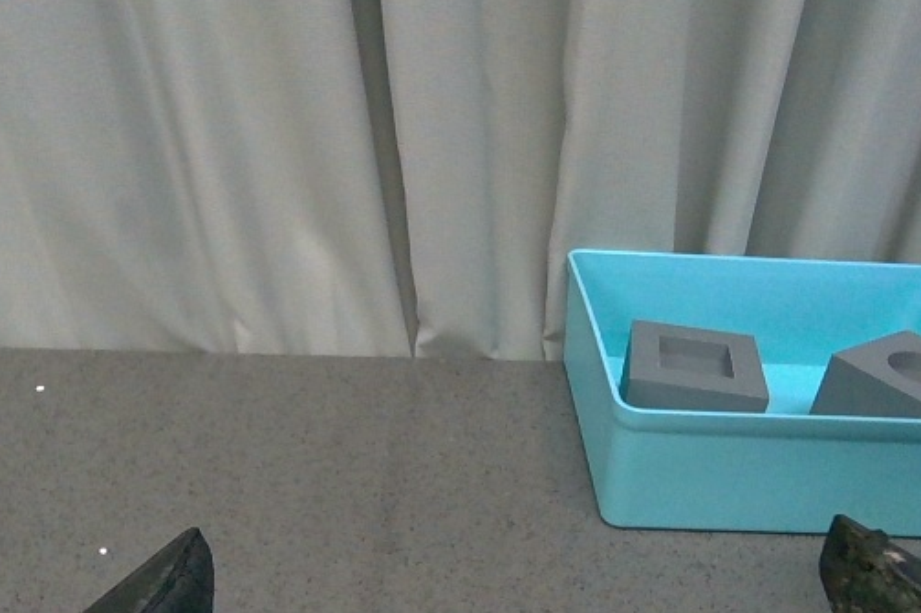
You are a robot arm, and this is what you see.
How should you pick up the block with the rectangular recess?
Open your gripper wide enough to grasp it by two opposite sides, then lift it straight up clear of the walls around it.
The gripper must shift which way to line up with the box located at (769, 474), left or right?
right
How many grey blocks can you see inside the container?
There are two grey blocks in the container.
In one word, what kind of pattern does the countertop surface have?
Speckled
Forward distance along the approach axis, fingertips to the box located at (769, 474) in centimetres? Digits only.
30
